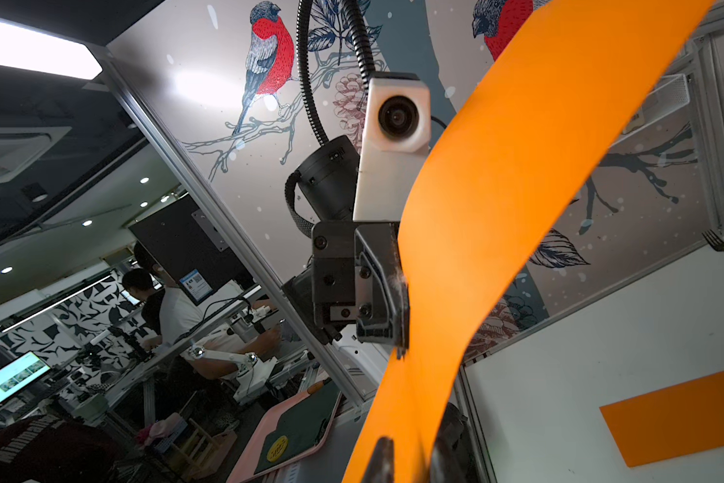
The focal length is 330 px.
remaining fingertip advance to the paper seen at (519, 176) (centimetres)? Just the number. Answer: 0.6
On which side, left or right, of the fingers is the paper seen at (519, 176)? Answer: right
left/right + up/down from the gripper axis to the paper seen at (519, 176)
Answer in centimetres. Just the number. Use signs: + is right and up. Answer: [2.3, 7.2]
